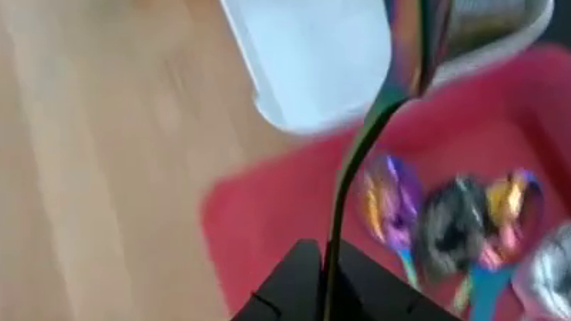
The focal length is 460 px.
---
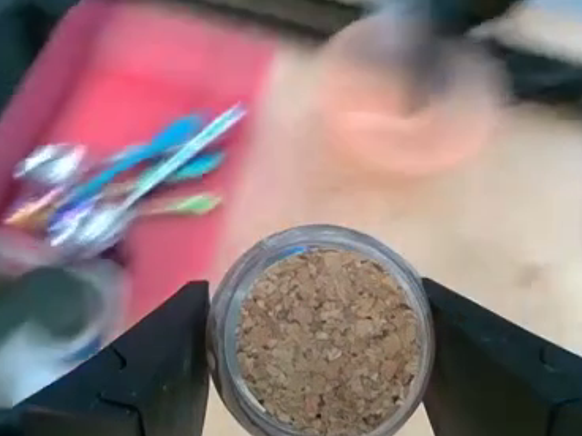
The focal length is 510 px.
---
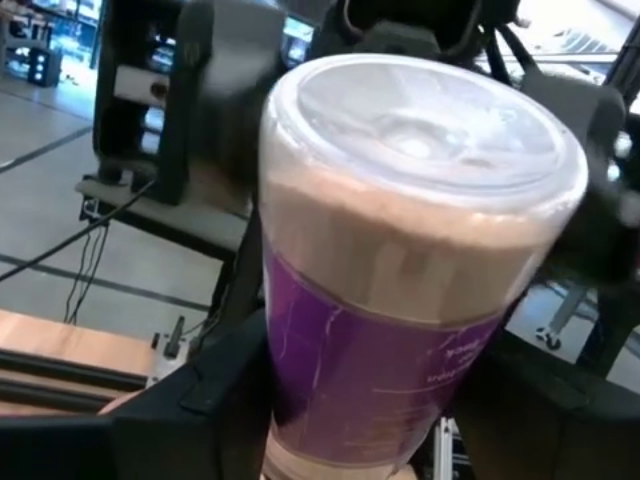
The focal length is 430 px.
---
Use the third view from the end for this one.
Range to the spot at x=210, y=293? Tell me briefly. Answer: 273 mm or so.
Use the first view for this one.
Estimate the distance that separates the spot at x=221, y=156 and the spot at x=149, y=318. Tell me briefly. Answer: It comes to 110 mm.
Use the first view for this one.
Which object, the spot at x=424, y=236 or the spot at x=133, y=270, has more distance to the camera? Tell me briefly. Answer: The spot at x=133, y=270 is deeper.
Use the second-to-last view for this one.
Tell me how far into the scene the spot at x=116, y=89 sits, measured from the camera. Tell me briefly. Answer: The spot at x=116, y=89 sits about 484 mm away.
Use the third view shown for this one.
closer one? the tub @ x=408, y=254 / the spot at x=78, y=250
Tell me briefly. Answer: The tub @ x=408, y=254.
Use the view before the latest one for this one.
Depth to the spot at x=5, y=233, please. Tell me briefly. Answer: That's 396 mm.
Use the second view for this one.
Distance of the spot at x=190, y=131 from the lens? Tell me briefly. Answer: 466 mm or so.
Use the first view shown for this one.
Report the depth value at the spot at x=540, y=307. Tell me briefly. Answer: Its depth is about 226 mm.
